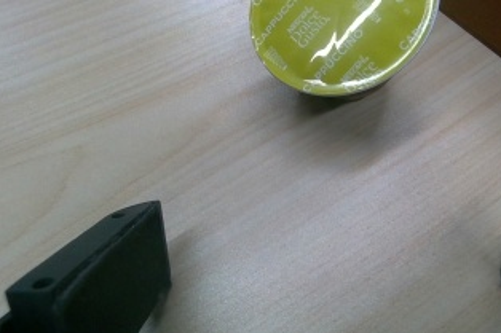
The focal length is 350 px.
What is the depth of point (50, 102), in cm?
12.7
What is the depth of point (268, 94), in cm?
12.8
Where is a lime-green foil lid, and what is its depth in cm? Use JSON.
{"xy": [334, 45], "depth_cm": 9.5}
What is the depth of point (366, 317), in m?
0.094
